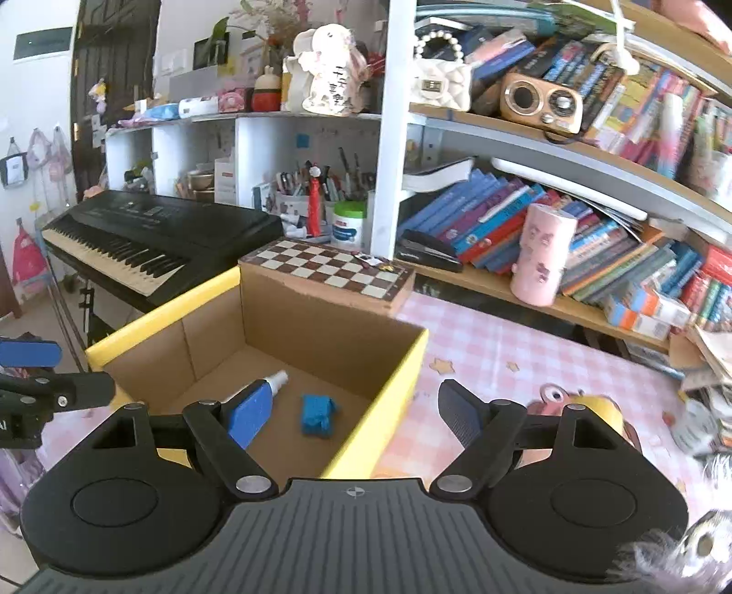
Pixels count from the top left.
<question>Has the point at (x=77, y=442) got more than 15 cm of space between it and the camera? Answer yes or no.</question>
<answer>Yes</answer>
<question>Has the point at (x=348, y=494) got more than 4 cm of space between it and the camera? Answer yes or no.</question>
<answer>Yes</answer>
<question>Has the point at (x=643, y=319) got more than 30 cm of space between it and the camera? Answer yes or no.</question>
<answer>Yes</answer>
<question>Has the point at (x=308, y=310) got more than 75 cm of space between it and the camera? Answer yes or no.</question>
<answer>No</answer>
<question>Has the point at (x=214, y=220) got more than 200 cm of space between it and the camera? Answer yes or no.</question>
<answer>No</answer>
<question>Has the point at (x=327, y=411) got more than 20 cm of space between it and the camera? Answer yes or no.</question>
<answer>Yes</answer>
